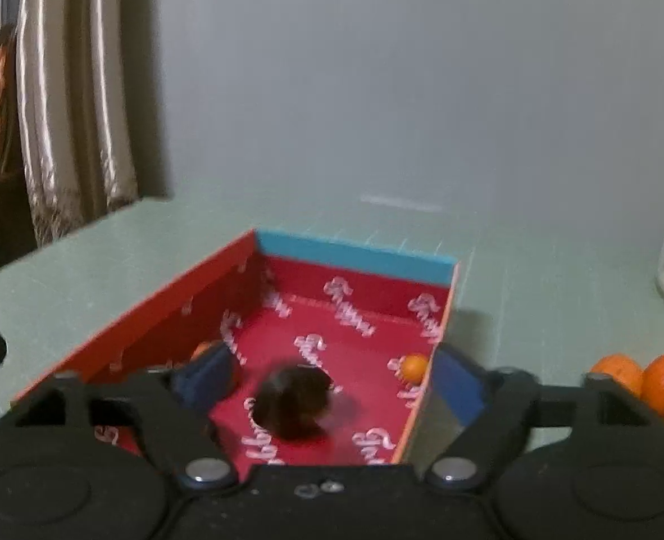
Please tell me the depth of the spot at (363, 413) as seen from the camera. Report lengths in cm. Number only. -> 23.2
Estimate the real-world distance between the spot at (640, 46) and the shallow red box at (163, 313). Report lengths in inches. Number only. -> 20.2
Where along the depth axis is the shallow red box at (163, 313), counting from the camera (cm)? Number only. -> 24.7
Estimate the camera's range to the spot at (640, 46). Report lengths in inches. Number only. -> 12.1
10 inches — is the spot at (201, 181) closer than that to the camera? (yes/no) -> no
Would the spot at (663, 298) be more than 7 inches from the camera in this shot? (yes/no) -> yes
